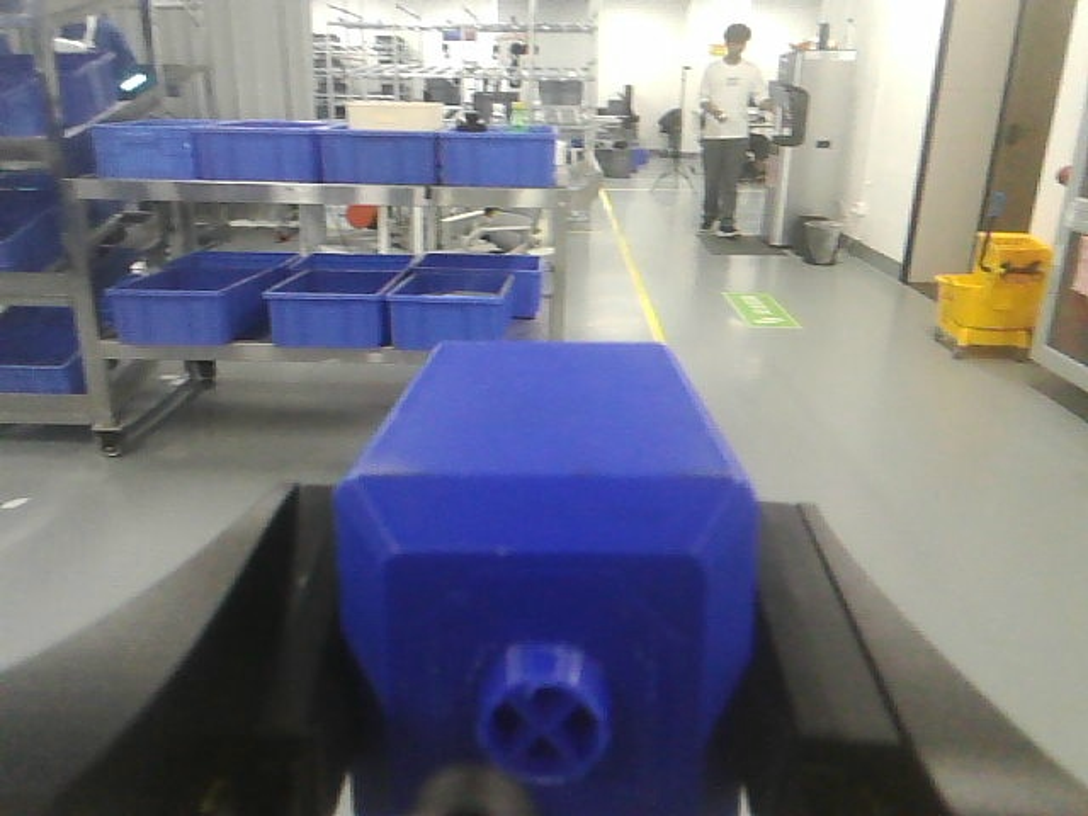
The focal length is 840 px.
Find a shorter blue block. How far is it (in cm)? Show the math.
Pixel: (546, 510)
Opposite edges: (339, 578), (755, 578)
Apparent size = 755 − 339 = 416 px
Physical size ≈ 4.1 cm
Distance = focal length × physical size / apparent size = 840 × 4.1 / 416 = 8.3 cm
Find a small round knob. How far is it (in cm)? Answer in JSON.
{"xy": [546, 714], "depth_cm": 7.5}
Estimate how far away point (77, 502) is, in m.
2.346
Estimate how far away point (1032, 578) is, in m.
2.039
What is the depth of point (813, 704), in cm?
7.1
